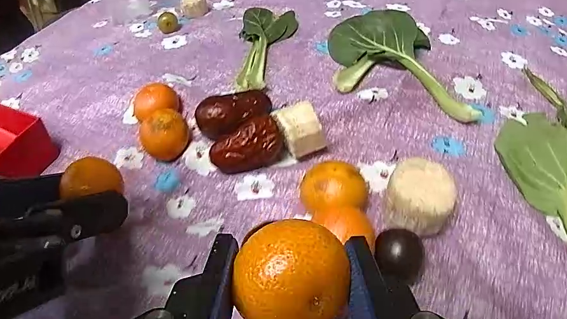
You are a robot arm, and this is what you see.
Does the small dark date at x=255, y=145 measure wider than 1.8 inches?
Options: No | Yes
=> No
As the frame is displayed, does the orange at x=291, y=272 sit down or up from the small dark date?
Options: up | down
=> down
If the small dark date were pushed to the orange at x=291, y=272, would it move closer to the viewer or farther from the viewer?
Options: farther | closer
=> closer
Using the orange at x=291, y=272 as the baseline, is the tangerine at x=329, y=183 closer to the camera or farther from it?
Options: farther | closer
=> farther
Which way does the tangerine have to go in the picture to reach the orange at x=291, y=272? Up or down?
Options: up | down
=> down
